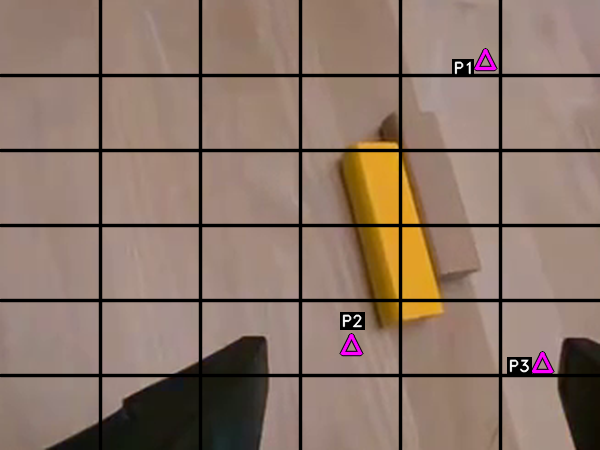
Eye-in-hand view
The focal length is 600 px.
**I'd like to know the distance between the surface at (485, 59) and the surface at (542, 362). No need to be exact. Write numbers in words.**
Six inches

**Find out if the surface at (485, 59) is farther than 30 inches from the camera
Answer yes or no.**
No

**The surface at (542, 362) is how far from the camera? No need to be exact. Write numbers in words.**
Ten inches

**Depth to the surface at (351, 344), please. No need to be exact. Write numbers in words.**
Nine inches

